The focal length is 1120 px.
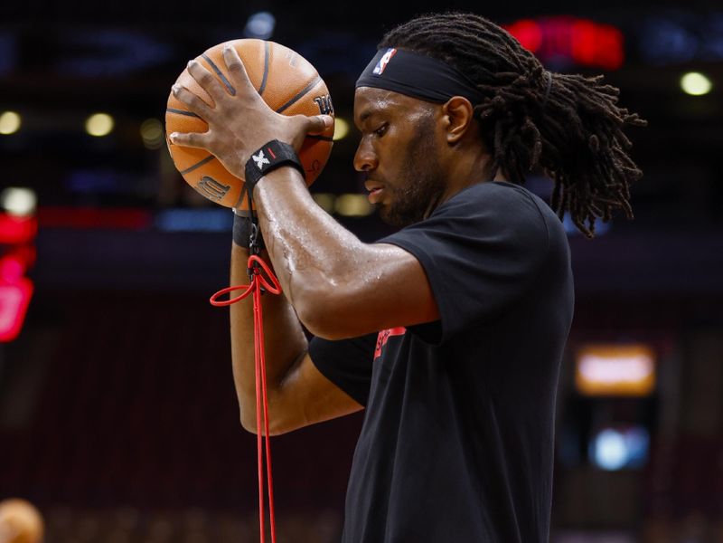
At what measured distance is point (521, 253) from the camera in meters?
1.88

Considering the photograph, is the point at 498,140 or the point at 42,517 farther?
the point at 42,517

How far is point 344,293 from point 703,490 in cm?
986

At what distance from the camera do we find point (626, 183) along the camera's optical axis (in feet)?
7.38

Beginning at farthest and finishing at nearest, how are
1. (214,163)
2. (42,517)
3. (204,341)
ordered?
(204,341)
(42,517)
(214,163)

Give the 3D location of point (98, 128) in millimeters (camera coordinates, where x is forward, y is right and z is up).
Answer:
(13766, -3235, 1759)

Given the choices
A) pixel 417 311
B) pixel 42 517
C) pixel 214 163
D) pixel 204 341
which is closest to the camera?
pixel 417 311

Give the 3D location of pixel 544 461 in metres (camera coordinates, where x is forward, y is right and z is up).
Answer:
(1.98, 0.32, -0.34)

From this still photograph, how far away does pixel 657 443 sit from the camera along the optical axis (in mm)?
11625

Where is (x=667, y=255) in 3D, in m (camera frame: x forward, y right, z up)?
(11.90, 3.25, 0.17)

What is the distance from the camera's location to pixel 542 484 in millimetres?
1984

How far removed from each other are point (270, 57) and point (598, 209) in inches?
28.7

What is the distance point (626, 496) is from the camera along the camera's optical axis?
1142 cm

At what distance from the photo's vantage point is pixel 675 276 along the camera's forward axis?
11.9 meters

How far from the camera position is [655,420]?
12367 millimetres

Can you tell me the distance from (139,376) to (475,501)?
11.0 meters

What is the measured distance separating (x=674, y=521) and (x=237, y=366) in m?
8.80

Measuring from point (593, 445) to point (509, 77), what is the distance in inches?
419

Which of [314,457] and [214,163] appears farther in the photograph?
[314,457]

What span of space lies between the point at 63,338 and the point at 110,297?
2.29ft

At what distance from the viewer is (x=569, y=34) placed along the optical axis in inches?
419

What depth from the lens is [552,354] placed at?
2002 mm

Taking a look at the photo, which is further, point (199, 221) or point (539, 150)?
point (199, 221)
